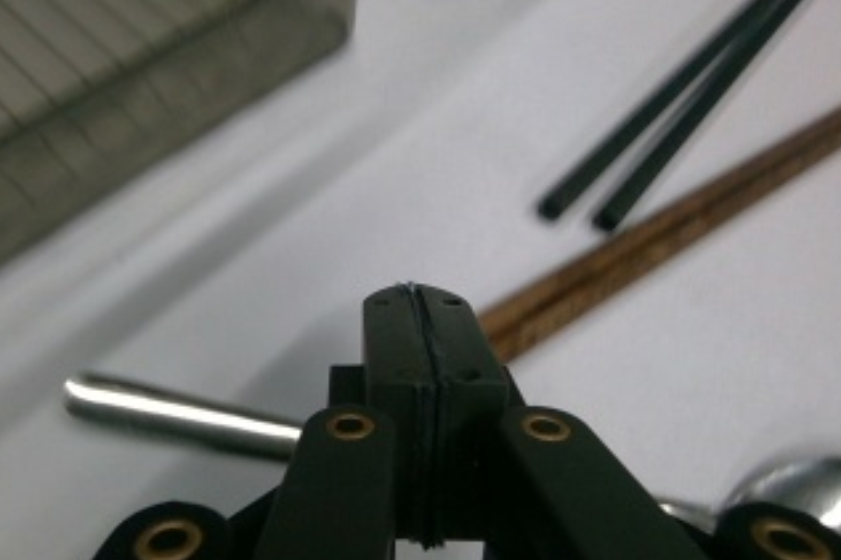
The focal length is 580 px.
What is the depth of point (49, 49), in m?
0.158
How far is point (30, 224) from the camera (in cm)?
13.0
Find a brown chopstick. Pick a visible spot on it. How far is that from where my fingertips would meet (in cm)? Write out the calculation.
Where the fingertips would meet: pixel (409, 335), depth ≈ 11.4 cm
Brown chopstick: pixel (523, 319), depth ≈ 13.4 cm
Ahead = object depth - fingertip depth = 13.4 - 11.4 = 2.0 cm
Right of the fingertips ≈ 2.8 cm
Down from the fingertips ≈ -0.2 cm
Straight-line distance = √(ahead² + right² + down²) = √(2.0² + 2.8² + (-0.2)²) = 3.4 cm
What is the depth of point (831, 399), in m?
0.133
